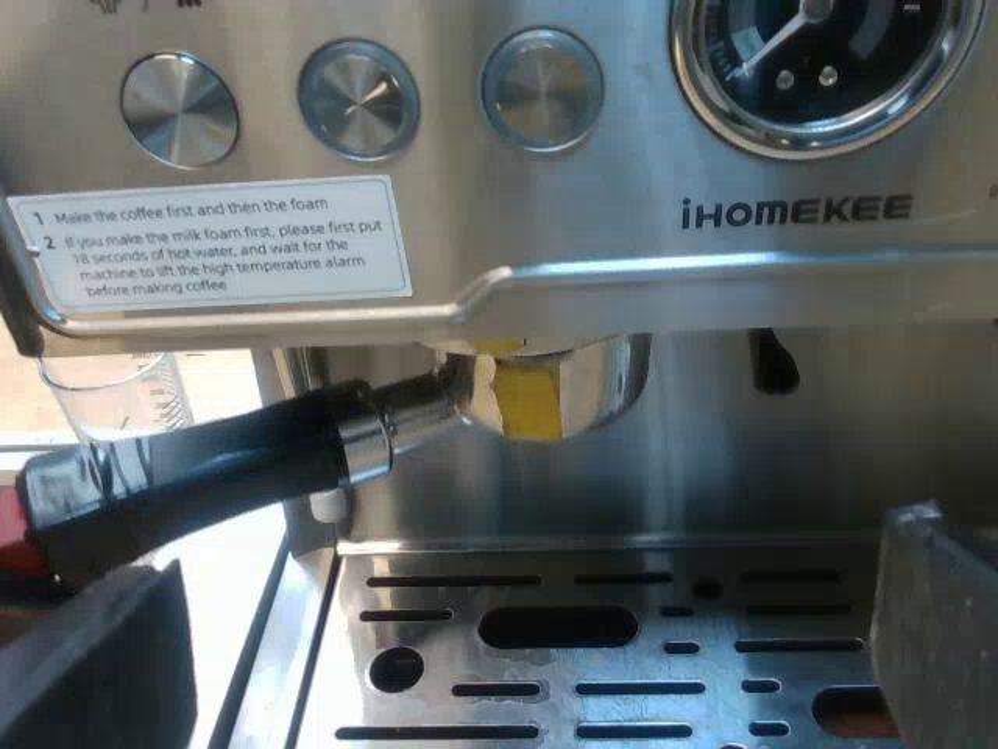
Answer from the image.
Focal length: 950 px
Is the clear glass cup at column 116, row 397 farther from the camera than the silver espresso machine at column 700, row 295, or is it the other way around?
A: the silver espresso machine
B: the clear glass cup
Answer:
B
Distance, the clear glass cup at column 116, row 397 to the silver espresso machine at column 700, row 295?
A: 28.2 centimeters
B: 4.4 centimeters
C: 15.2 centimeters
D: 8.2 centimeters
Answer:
A
